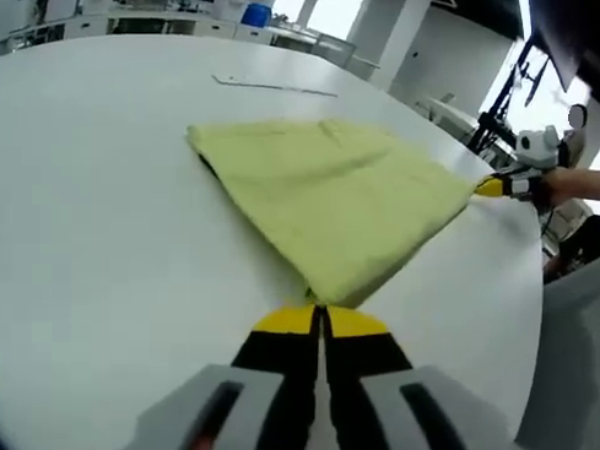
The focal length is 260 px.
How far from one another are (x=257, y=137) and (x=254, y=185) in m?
0.086

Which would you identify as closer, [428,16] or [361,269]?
[361,269]

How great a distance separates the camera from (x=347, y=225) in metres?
0.210

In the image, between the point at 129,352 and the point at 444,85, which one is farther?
the point at 444,85

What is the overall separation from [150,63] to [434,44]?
5402 millimetres

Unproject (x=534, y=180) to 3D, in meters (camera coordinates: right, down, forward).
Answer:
(0.406, -0.065, 0.307)

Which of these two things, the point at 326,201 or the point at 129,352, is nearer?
the point at 129,352

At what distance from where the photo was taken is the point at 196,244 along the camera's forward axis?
157 millimetres

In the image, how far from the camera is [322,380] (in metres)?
0.119

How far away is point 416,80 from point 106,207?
551.0cm

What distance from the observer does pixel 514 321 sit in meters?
0.189

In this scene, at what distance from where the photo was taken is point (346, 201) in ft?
0.770

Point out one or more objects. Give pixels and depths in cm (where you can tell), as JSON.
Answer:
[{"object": "white table", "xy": [61, 217]}, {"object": "blue container", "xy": [255, 14], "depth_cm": 191.3}, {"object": "yellow-green garment", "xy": [325, 199], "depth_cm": 22.7}]

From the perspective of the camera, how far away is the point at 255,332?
0.309 ft

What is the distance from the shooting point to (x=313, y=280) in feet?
0.519

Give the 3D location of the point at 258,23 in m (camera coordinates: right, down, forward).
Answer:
(-0.466, -1.997, 2.006)

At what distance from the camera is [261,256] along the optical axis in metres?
0.168

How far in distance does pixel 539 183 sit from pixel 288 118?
0.449 meters
